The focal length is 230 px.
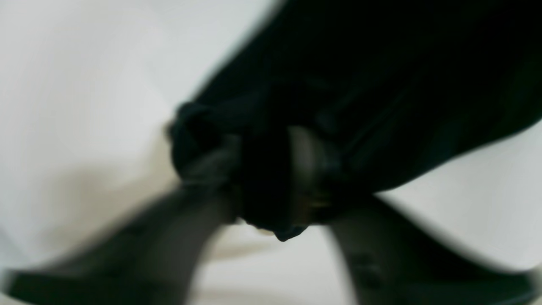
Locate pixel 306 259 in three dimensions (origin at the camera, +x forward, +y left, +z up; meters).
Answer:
(0.191, -0.026, -0.087)

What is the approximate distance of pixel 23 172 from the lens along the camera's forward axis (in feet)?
0.727

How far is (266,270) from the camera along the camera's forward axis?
0.210 m

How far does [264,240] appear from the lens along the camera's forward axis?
0.194 metres

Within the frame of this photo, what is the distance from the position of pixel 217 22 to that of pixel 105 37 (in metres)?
0.079

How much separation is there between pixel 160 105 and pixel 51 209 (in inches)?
7.72

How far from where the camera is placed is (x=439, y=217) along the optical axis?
0.485 ft

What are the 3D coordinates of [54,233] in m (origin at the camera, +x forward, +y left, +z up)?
(0.253, 0.247, -0.087)

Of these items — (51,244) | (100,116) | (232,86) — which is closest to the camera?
(232,86)

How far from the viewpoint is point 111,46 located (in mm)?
147

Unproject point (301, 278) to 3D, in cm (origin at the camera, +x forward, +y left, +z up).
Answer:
(20.3, -2.3, -10.9)

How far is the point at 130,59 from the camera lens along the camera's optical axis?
14.8 cm

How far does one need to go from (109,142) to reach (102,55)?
0.225 ft

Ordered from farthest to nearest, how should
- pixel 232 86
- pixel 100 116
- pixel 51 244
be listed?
pixel 51 244 → pixel 100 116 → pixel 232 86

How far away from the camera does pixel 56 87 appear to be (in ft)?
0.564

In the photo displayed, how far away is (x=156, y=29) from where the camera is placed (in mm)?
135

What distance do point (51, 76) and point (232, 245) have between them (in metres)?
0.193

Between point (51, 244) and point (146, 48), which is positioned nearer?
point (146, 48)

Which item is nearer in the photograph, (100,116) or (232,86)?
(232,86)

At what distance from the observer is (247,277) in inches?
8.70

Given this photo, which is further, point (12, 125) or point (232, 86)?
point (12, 125)

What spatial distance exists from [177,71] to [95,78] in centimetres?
6.9

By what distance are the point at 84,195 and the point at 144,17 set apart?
0.604 ft
